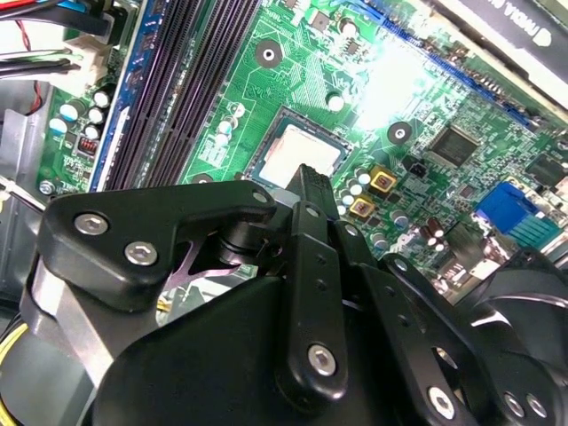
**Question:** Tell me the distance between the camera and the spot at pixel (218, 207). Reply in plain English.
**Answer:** It's about 10 cm away.

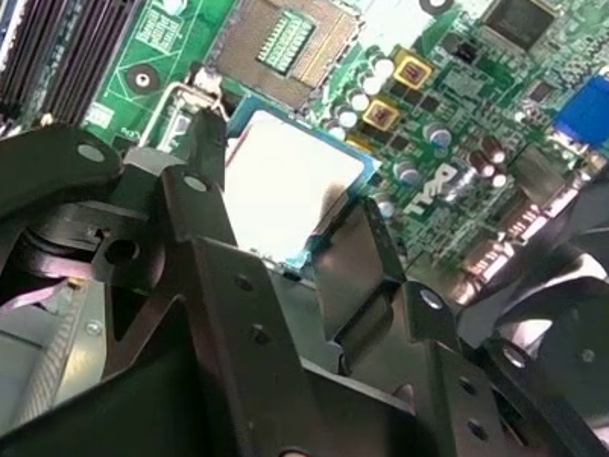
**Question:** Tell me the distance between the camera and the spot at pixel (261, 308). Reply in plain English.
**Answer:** It's about 8 cm away.

